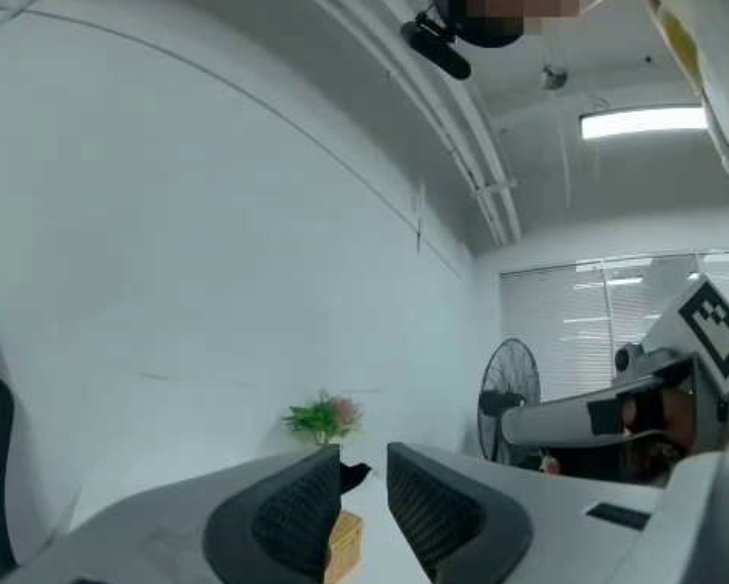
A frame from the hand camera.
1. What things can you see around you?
A fan, flowers, a woven basket, pipes, a ceiling light and window blinds
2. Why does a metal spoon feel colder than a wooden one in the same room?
Metal conducts heat away from your hand faster than wood does.
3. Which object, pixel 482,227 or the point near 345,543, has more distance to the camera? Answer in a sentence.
Of pixel 482,227 and the point near 345,543, the one farther from the camera is pixel 482,227.
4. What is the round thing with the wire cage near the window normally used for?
Blowing air to cool people
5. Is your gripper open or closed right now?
My gripper is open, with a gap between its two fingers.
